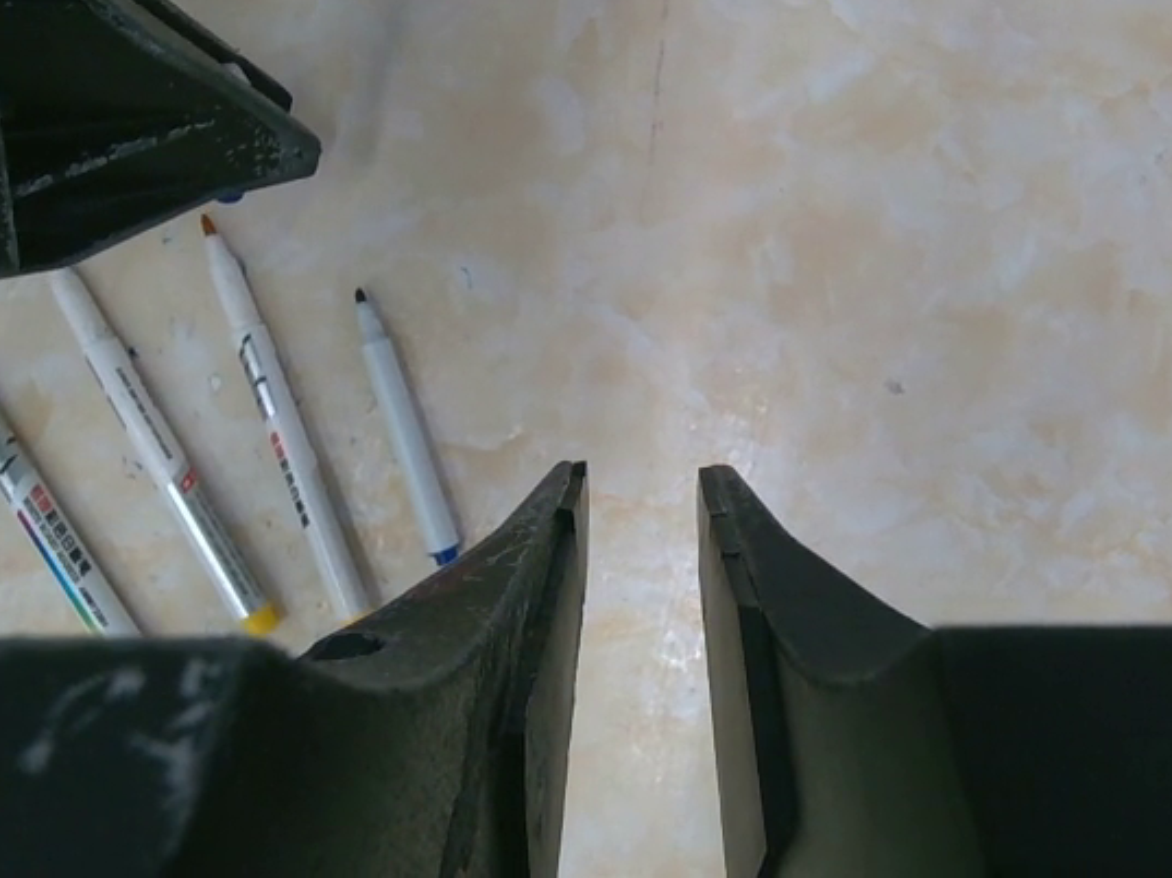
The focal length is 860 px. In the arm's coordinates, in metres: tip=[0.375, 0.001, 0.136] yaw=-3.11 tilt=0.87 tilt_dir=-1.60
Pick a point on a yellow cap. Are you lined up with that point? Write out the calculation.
Yellow cap: pixel (262, 621)
Where the gripper would land, going straight down: (622, 423)
Offset right in the image: about -0.108 m
Offset up in the image: about -0.060 m
Image right, in the arm's axes = (cos(yaw), sin(yaw)) = (cos(-3.11), sin(-3.11)) = (-1.000, -0.032)
Image up, in the arm's axes = (-sin(yaw), cos(yaw)) = (0.032, -1.000)
Move = offset right * image right + offset up * image up = -0.108 * (-1.000, -0.032) + (-0.060) * (0.032, -1.000) = (0.106, 0.063) m
Goal = tip + move = (0.375, 0.001) + (0.106, 0.063) = (0.481, 0.064) m
Distance to move = sqrt(0.106^2 + 0.063^2) = 0.123 m
Lined up (within 0.02 m)? 0.123 >= 0.02, so no
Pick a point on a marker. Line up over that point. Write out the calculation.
Marker: pixel (160, 453)
Where the gripper would land, going straight down: (622, 423)
Offset right in the image: about -0.137 m
Offset up in the image: about -0.009 m
Image right, in the arm's axes = (cos(yaw), sin(yaw)) = (cos(-3.11), sin(-3.11)) = (-1.000, -0.032)
Image up, in the arm's axes = (-sin(yaw), cos(yaw)) = (0.032, -1.000)
Move = offset right * image right + offset up * image up = -0.137 * (-1.000, -0.032) + (-0.009) * (0.032, -1.000) = (0.137, 0.013) m
Goal = tip + move = (0.375, 0.001) + (0.137, 0.013) = (0.512, 0.014) m
Distance to move = sqrt(0.137^2 + 0.013^2) = 0.138 m
Already lined up (within 0.02 m)? 0.138 >= 0.02, so no
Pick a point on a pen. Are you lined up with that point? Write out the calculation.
Pen: pixel (398, 407)
Where the gripper would land, going straight down: (622, 423)
Offset right in the image: about -0.068 m
Offset up in the image: about 0.005 m
Image right, in the arm's axes = (cos(yaw), sin(yaw)) = (cos(-3.11), sin(-3.11)) = (-1.000, -0.032)
Image up, in the arm's axes = (-sin(yaw), cos(yaw)) = (0.032, -1.000)
Move = offset right * image right + offset up * image up = -0.068 * (-1.000, -0.032) + 0.005 * (0.032, -1.000) = (0.068, -0.003) m
Goal = tip + move = (0.375, 0.001) + (0.068, -0.003) = (0.443, -0.002) m
Distance to move = sqrt(0.068^2 + (-0.003)^2) = 0.068 m
Lined up (within 0.02 m)? 0.068 >= 0.02, so no
